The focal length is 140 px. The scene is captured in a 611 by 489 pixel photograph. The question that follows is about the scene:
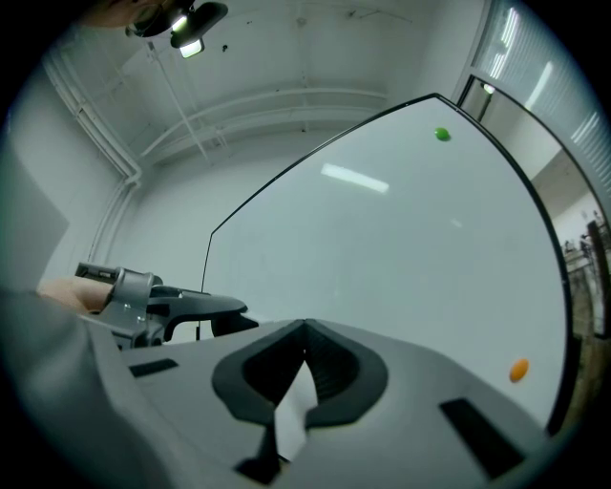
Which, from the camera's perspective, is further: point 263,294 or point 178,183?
point 178,183

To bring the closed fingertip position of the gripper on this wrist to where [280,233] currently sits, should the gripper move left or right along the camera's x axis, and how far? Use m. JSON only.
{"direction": "left", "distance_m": 0.065}

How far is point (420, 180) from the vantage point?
196mm

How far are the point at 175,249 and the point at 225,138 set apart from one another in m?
1.823

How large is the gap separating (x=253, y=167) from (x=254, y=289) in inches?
63.65

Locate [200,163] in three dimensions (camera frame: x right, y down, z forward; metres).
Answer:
(-1.523, -1.187, 1.601)

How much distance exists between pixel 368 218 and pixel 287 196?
0.258 m

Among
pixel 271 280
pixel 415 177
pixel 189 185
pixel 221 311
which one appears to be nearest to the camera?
pixel 221 311

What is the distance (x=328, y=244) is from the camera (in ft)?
0.908

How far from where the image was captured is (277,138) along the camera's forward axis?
1.754 metres

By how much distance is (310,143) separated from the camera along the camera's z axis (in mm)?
1686

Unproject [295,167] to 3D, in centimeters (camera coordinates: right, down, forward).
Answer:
(-3.8, -26.0, 43.5)

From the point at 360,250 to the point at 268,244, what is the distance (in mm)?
257

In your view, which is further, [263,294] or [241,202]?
[241,202]

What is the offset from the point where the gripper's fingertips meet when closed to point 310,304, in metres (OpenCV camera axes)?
(0.014, 0.055, 0.155)

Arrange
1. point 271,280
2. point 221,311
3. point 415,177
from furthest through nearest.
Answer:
point 271,280
point 415,177
point 221,311

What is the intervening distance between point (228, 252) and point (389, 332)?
0.599 metres

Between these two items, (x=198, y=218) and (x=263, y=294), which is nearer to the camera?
(x=263, y=294)

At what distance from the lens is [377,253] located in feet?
0.704

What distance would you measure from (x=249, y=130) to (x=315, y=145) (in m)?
1.066

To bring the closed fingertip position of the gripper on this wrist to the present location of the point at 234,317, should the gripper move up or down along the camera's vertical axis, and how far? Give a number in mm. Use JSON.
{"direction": "down", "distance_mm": 26}

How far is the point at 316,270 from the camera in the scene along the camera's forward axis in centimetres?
27.6

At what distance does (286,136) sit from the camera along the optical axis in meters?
1.772

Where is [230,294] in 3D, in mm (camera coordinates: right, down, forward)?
(-269, 167, 459)

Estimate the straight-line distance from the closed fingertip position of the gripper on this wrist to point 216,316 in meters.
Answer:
0.089

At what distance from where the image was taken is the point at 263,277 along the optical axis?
36.9 cm

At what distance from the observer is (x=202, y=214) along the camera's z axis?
128.3cm
